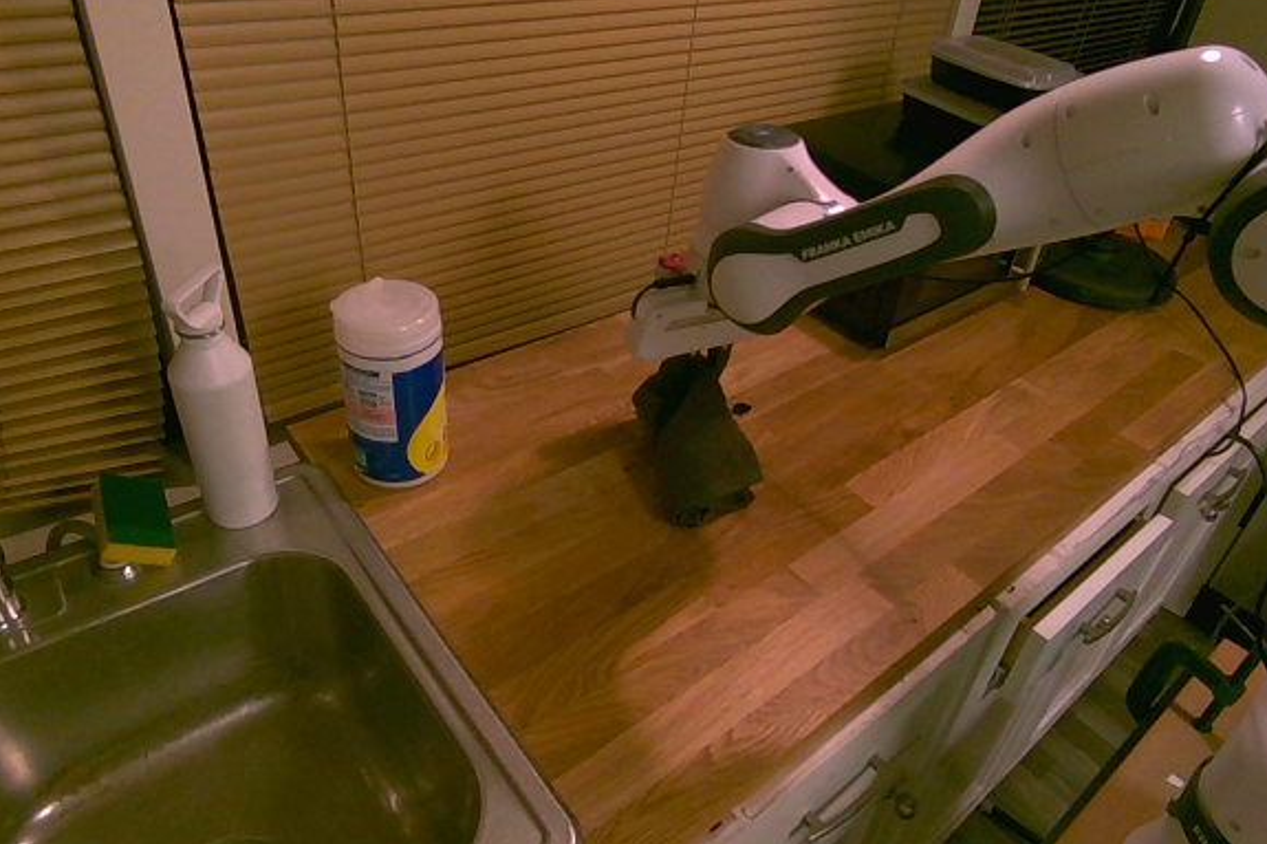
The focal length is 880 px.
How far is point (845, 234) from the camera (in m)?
0.680
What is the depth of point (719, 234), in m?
0.854
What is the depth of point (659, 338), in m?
0.915
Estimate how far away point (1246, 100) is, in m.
0.533
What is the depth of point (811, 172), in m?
0.802
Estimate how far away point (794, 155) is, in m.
0.799
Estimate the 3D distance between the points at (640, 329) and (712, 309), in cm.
7.9
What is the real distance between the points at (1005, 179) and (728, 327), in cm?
38.2
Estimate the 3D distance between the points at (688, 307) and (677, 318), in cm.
1.7
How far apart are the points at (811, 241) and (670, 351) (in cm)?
27.3
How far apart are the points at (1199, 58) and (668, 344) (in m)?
0.524
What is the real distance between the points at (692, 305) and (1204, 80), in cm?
48.0
